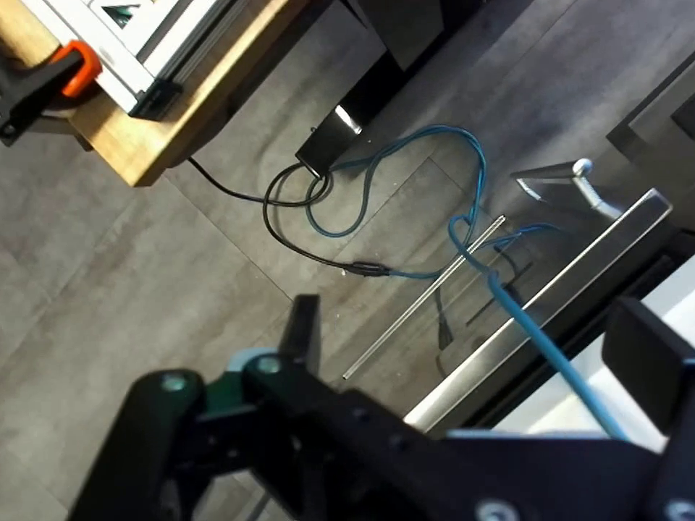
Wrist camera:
3D dist the surface at (489, 192) to the surface at (111, 339) = 1.06 m
measured depth of the surface at (381, 242) = 1.21 m
lens-to-surface at (132, 346) distance = 1.45 m
camera range to the surface at (545, 72) = 1.09 m
sensor-to-surface at (111, 339) distance = 1.46 m
depth at the surface at (323, 320) = 1.27 m
true distance the surface at (545, 72) to the surface at (132, 346) = 1.22 m
the surface at (489, 192) or the surface at (174, 220) nearer camera = the surface at (489, 192)
